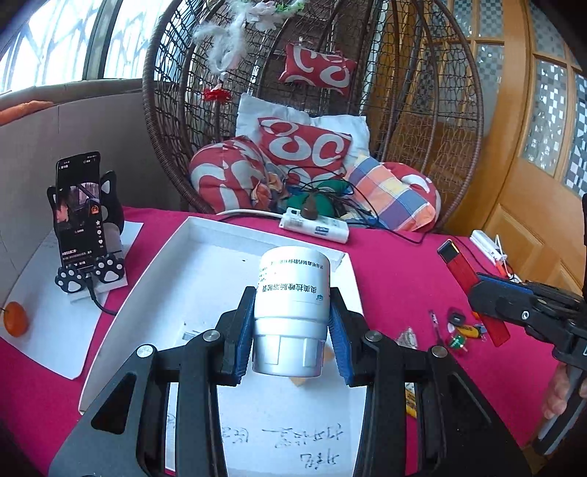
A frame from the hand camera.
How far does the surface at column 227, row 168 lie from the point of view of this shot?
16.8 inches
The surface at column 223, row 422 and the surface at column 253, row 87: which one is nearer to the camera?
the surface at column 223, row 422
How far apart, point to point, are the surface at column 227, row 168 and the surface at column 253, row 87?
23.3 inches
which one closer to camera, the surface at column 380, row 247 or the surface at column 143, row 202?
the surface at column 380, row 247
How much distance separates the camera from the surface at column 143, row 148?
23.1 inches
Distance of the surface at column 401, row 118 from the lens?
31.5 inches
